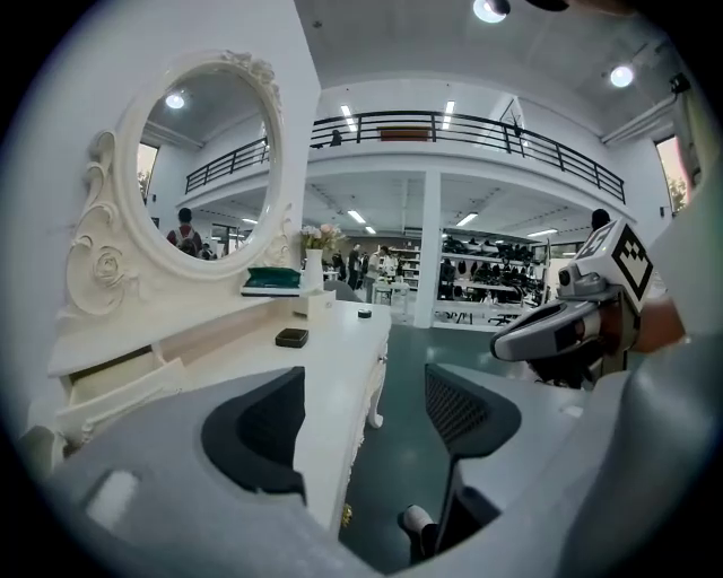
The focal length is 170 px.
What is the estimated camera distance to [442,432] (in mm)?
60

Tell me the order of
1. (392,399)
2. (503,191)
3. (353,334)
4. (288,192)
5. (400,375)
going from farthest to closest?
(503,191)
(400,375)
(392,399)
(288,192)
(353,334)

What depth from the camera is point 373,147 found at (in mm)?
2209

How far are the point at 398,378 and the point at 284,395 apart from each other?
1.578m

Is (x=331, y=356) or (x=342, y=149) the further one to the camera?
(x=342, y=149)

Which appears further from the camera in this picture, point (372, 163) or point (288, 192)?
point (372, 163)

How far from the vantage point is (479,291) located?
9.226 feet

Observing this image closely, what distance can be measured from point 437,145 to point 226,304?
3.052 metres

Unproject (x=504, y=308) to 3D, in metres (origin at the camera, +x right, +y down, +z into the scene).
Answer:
(2.665, 0.452, 2.694)

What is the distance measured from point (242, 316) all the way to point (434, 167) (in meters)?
2.857

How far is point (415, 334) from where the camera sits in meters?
2.377

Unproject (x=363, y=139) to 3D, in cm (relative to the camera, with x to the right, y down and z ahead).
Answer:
(-1.0, -252.5, 243.0)

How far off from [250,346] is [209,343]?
0.307 feet

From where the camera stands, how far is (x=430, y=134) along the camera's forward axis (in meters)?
2.192

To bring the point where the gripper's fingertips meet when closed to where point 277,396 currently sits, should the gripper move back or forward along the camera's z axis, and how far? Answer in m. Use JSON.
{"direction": "back", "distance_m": 0.052}

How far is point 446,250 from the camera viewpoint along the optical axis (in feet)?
8.073

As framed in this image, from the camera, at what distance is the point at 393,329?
2.558 meters

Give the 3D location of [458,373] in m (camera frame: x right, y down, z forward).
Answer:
(0.043, 0.041, 0.068)

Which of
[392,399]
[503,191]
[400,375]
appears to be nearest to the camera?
[392,399]

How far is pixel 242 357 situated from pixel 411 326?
2667 mm

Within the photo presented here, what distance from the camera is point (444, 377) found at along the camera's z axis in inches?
2.72

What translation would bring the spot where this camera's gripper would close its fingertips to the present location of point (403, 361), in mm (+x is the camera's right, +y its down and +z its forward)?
(407, 744, 1548)

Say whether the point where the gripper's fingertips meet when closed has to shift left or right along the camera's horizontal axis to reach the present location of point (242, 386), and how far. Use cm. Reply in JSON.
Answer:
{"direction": "left", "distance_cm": 5.6}

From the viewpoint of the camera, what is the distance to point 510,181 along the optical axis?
74.44 inches

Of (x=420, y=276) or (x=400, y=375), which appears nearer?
(x=400, y=375)

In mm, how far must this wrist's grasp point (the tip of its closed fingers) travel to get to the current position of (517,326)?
157

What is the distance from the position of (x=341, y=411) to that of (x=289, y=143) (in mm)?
882
